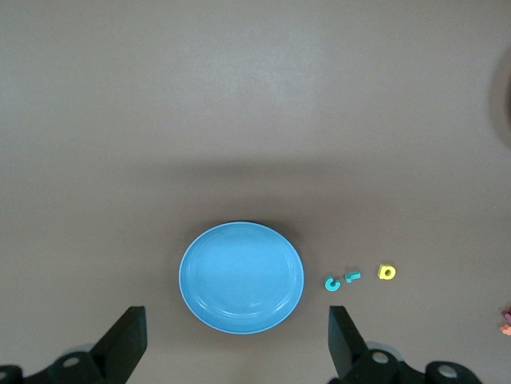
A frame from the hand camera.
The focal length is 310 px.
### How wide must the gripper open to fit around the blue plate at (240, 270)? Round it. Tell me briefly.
I'd put it at 8 inches.

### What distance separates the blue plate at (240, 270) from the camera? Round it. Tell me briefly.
20 inches from the camera.

